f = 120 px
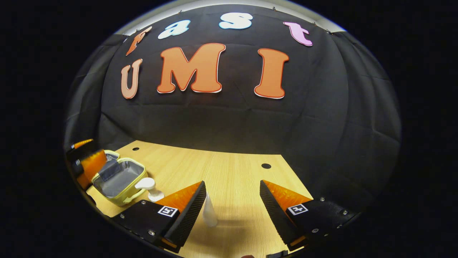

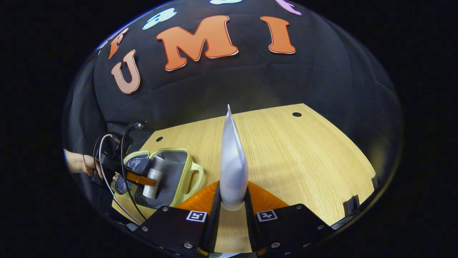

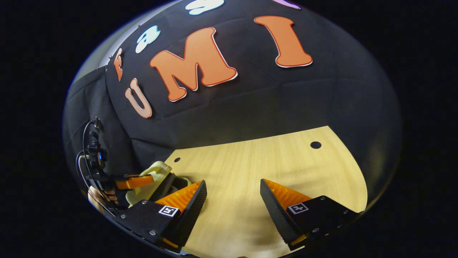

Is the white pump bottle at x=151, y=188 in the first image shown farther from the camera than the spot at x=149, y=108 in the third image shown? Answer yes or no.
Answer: no
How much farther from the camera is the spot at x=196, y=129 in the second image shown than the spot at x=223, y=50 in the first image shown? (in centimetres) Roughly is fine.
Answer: 23 cm
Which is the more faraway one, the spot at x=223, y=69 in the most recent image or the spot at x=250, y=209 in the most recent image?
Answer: the spot at x=223, y=69 in the most recent image
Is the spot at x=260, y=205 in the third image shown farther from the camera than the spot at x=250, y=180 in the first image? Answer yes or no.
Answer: no
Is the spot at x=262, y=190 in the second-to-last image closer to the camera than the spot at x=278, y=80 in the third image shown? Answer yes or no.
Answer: yes
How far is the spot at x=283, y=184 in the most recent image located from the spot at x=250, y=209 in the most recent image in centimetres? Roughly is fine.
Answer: roughly 15 cm
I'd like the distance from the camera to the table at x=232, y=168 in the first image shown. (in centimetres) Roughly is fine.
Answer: roughly 53 cm
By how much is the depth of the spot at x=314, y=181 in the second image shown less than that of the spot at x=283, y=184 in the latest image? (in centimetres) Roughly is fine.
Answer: 9 cm
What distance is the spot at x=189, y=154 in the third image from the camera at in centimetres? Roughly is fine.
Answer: roughly 73 cm
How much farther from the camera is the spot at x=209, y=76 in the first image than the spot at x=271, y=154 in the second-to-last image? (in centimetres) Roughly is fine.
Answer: 8 cm
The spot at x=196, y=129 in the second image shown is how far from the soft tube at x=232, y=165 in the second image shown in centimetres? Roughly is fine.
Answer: roughly 59 cm
